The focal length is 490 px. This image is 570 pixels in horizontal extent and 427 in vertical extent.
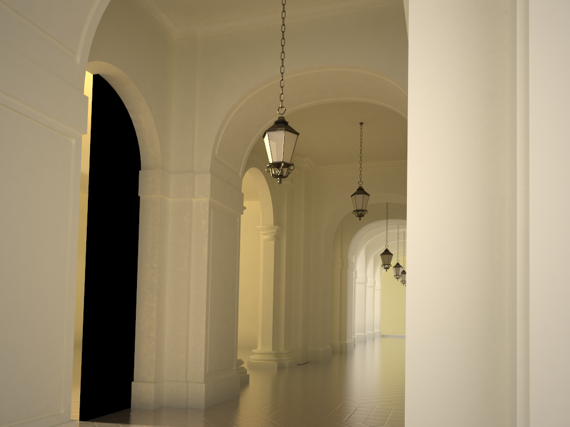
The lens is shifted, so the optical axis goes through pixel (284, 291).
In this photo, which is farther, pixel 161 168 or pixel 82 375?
pixel 161 168

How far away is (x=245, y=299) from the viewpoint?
869 inches

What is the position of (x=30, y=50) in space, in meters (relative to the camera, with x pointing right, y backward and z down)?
(-2.46, -4.72, -2.33)

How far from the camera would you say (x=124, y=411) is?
783 cm

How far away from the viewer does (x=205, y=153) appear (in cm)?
842

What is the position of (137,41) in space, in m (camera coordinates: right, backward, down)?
(-2.28, -7.54, -3.87)

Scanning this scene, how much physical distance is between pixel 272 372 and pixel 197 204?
6.30m

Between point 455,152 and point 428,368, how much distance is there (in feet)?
4.18

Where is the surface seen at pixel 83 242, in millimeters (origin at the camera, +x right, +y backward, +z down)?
(-8867, -21420, -2133)

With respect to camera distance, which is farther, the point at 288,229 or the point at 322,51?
the point at 288,229

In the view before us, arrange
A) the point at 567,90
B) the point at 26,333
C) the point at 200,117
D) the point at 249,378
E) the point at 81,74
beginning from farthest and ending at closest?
the point at 249,378 → the point at 200,117 → the point at 81,74 → the point at 26,333 → the point at 567,90

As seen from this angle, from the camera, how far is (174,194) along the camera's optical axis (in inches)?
331

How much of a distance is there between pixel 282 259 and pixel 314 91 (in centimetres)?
679

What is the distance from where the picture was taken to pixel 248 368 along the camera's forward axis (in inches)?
552

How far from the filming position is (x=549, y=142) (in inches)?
91.8

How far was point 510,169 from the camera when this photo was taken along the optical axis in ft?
8.66

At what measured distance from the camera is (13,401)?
179 inches

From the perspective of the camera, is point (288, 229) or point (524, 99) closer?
point (524, 99)

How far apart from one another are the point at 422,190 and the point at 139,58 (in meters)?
6.40

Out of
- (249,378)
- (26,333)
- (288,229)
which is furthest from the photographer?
(288,229)

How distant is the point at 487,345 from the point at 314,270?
13.8 meters

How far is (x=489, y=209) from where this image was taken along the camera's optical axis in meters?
2.77

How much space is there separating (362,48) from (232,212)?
11.8 ft
